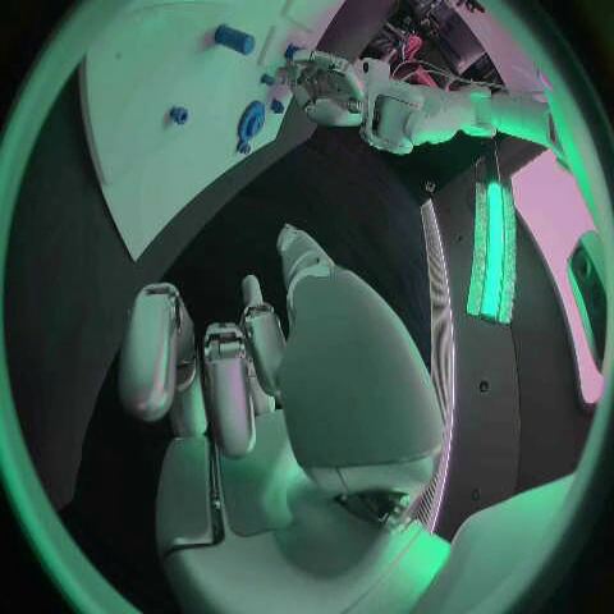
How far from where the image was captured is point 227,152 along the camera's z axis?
0.769 ft

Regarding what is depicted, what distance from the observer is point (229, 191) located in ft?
1.152

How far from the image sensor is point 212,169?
0.758 ft

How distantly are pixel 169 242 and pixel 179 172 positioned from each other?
119mm

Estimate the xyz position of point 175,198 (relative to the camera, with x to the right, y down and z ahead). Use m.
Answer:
(-0.180, -0.125, 0.191)

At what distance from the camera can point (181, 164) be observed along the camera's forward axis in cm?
15.7

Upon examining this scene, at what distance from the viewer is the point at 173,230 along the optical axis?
0.778ft

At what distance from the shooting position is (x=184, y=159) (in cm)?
15.8

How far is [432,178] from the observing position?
1.936 meters

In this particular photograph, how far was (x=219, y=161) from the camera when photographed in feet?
0.763

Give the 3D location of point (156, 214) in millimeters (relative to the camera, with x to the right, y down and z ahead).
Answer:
(-191, -99, 169)

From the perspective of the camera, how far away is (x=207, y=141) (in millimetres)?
174

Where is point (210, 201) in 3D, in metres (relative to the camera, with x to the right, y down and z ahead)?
(-0.188, -0.176, 0.303)
